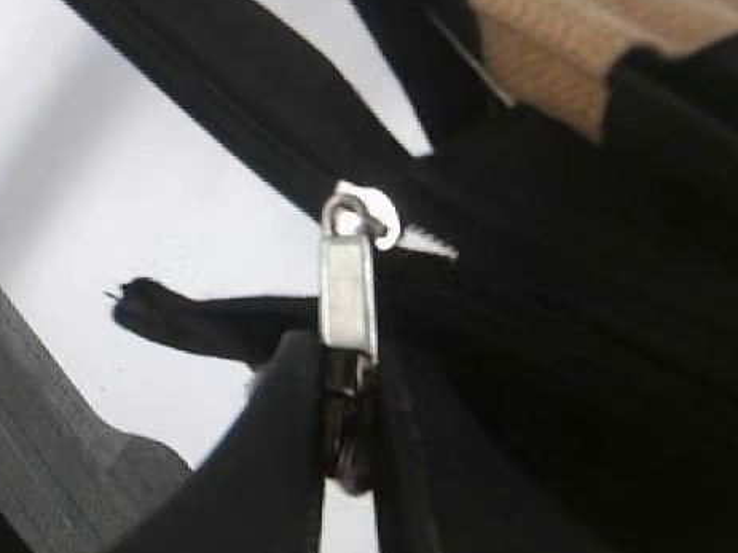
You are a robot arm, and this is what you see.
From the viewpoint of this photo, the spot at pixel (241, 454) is 84 millimeters away.
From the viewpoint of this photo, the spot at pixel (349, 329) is 111 millimeters away.
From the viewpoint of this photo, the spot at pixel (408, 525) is 77 millimeters away.
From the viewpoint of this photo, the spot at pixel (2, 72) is 479 millimeters away.
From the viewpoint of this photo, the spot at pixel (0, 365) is 1776 millimeters away.
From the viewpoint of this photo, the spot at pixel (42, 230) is 459 millimeters away.
